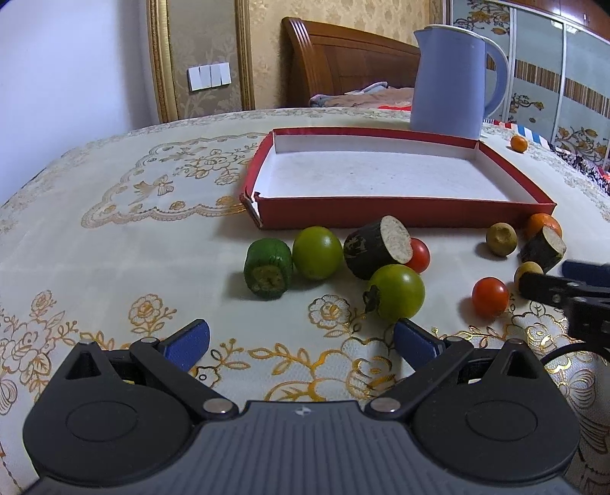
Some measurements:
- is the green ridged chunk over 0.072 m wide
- No
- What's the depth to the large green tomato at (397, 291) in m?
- Approx. 0.148 m
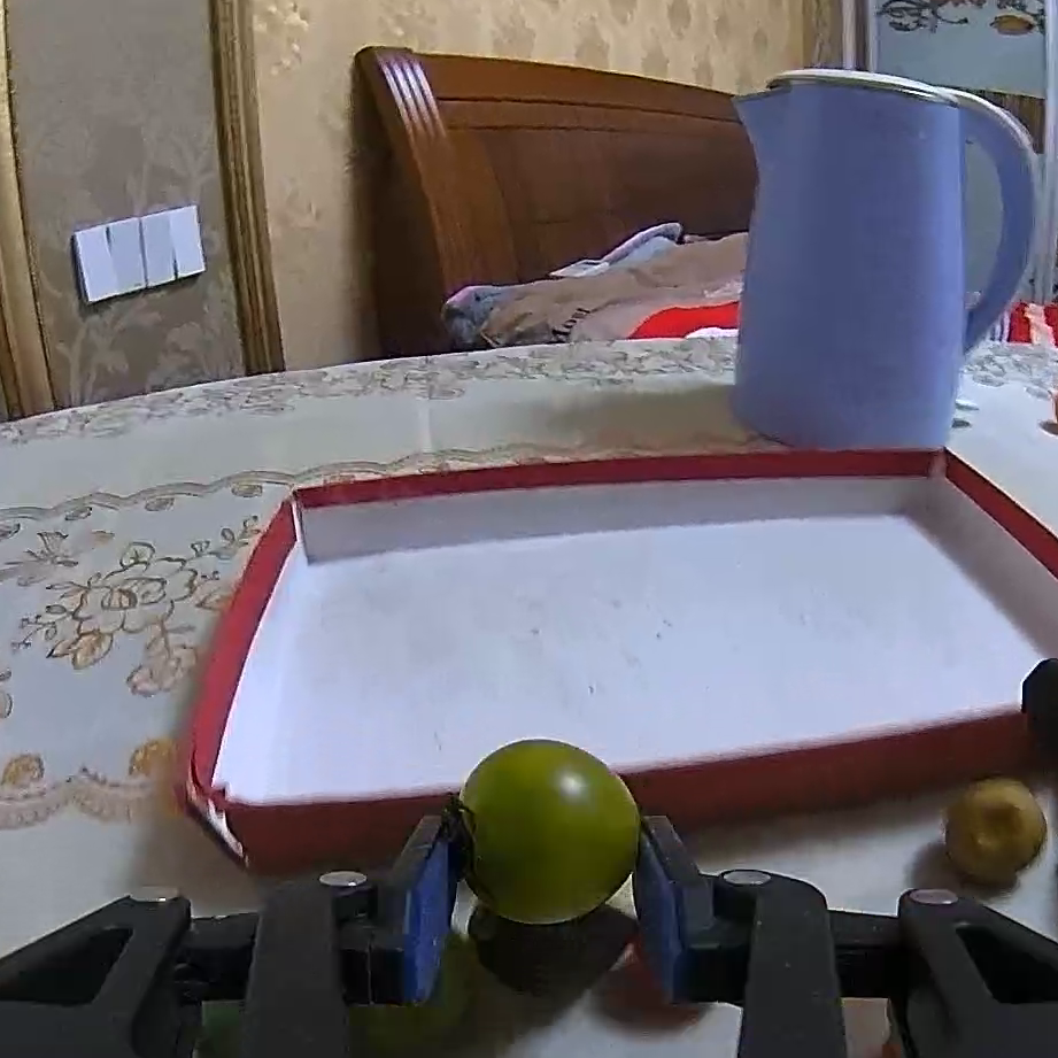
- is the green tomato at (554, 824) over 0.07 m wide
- No
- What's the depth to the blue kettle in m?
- Approx. 0.456 m
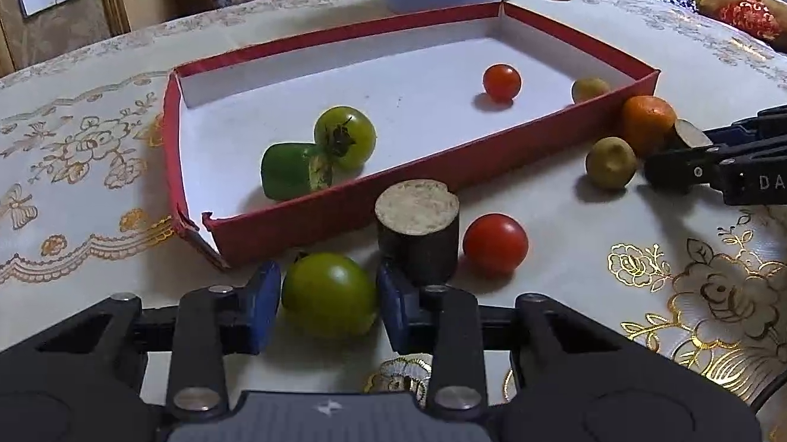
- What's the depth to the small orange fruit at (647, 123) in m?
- Approx. 0.220 m
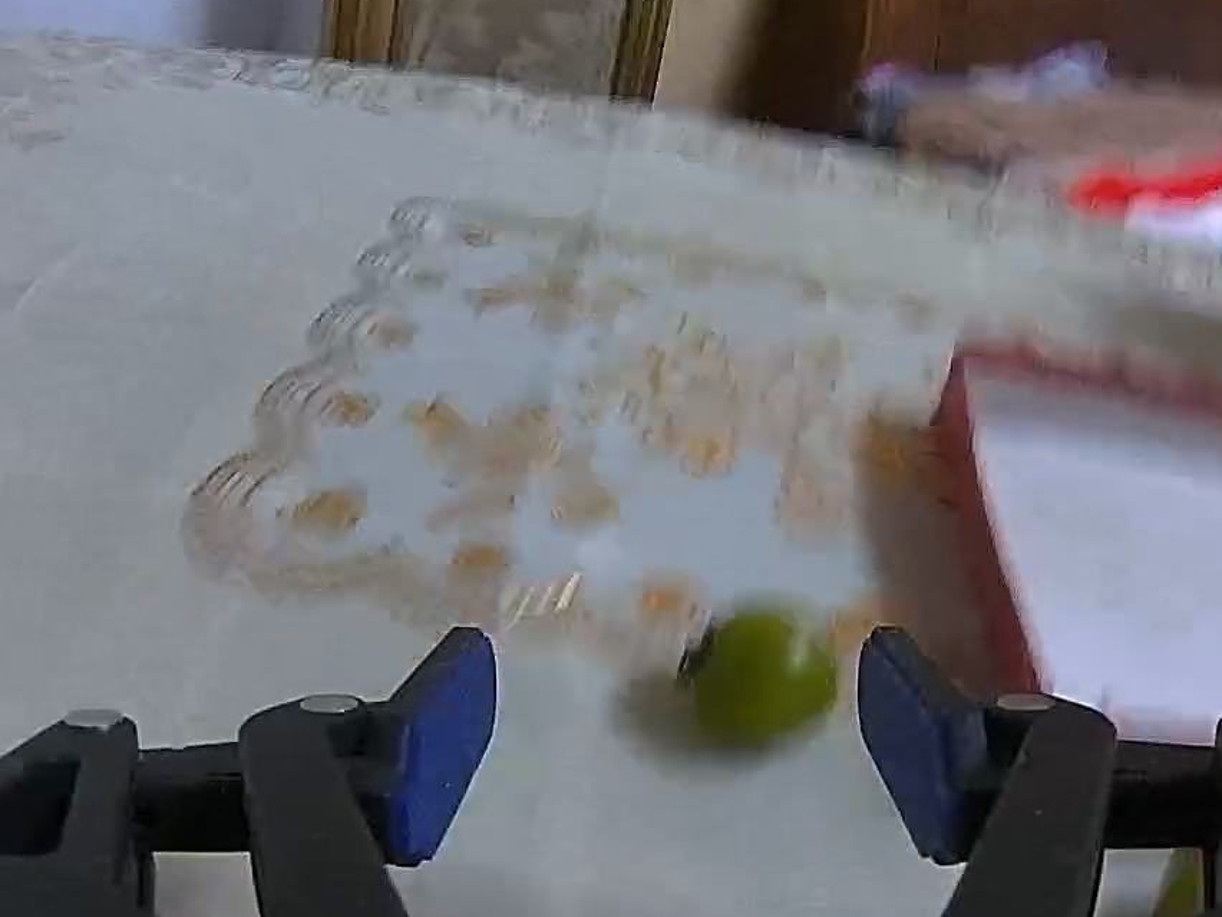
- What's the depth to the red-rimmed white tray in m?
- Approx. 0.362 m
